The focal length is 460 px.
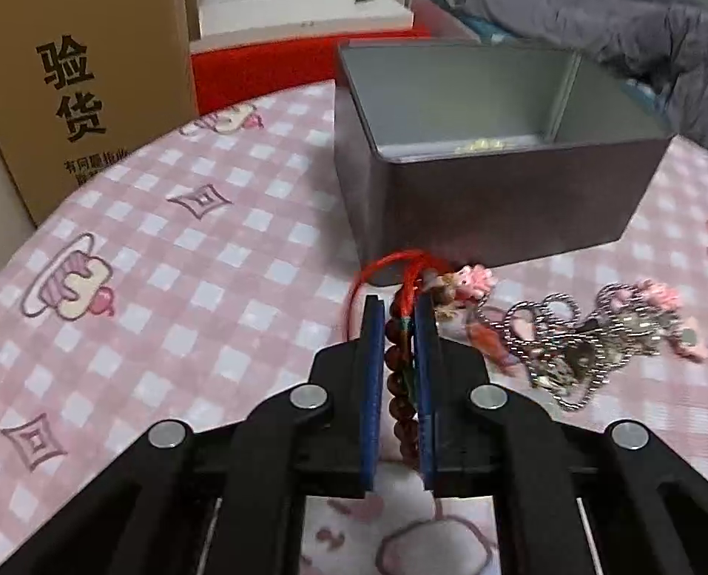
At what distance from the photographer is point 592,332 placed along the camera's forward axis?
7.12 inches

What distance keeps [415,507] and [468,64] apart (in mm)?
208

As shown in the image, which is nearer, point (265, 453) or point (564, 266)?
point (265, 453)

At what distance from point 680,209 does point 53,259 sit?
1.179 ft

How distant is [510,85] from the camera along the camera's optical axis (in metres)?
0.23

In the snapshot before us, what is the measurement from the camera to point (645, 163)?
6.69 inches

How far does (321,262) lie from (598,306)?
0.422 ft

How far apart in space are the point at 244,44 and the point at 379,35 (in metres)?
0.40

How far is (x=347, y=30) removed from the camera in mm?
1162

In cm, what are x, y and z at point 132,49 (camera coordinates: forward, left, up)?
(68.1, 41.8, 40.6)

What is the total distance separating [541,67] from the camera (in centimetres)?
22.2

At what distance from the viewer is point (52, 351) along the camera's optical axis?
0.547 feet

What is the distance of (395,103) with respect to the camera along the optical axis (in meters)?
0.23

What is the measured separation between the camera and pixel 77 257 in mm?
197

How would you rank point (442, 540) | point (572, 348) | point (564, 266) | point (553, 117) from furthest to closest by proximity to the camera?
1. point (553, 117)
2. point (564, 266)
3. point (572, 348)
4. point (442, 540)

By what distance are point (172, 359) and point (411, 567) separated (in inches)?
4.55

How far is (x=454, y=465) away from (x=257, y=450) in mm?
33

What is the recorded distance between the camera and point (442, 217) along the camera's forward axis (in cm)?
16.9

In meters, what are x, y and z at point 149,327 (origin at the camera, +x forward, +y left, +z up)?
(0.179, 0.086, -0.020)

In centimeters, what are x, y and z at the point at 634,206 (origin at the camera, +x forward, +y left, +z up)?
(19.6, -14.0, 3.5)

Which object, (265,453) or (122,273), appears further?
(122,273)

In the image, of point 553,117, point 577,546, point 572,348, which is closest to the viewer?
point 577,546

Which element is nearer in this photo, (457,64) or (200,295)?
(200,295)
